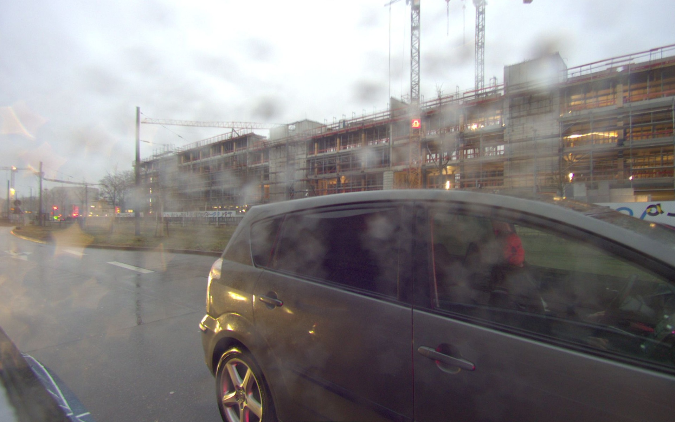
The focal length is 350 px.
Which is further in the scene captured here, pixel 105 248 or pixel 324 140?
pixel 324 140

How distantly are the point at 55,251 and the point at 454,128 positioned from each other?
52.9 ft

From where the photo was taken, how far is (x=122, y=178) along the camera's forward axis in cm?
3057

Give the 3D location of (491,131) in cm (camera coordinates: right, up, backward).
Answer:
(1977, 941, -4356)

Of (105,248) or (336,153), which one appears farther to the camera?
(336,153)

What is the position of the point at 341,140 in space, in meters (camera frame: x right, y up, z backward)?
(1.66, 12.30, -63.67)

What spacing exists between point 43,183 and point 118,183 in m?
34.9

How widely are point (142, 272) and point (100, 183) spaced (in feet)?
83.8

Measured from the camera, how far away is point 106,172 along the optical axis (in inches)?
1183

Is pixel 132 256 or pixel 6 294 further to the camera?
pixel 132 256

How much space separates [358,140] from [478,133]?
2368cm

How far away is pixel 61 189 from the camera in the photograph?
43742 millimetres

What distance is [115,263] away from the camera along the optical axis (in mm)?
10695

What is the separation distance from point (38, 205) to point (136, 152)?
132ft

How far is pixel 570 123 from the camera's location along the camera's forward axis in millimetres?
36386

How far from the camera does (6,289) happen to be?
702 cm

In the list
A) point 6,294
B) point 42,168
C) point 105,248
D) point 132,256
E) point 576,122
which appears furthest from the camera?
point 42,168

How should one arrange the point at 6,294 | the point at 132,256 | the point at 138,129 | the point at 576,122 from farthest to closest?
the point at 576,122 > the point at 138,129 > the point at 132,256 > the point at 6,294

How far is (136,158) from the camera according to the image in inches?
1068

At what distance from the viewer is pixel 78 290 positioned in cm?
695

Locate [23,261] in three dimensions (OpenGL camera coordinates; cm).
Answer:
(-1023, -166, -1162)

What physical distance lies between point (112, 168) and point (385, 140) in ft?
153

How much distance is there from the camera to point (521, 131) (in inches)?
1624
